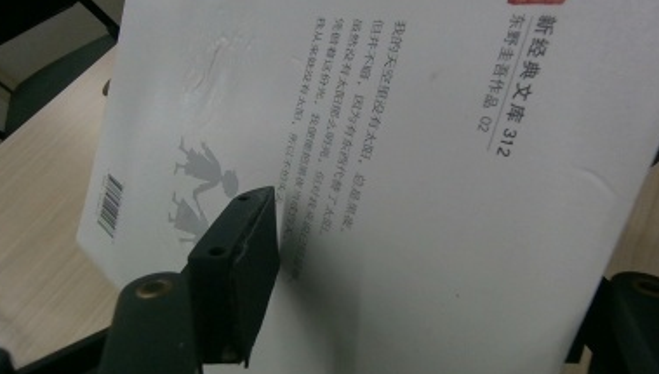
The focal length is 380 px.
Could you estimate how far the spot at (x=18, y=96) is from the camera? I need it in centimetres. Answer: Roughly 105.2 cm from the viewpoint.
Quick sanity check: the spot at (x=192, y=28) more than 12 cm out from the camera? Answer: yes
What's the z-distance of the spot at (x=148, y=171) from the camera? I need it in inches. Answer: Maybe 7.1 in.
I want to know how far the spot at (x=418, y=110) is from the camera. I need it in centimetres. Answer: It's roughly 8.5 cm from the lens.
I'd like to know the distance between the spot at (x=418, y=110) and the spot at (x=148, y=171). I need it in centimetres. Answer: 14.3 cm or so.
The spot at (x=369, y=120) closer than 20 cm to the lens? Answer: yes
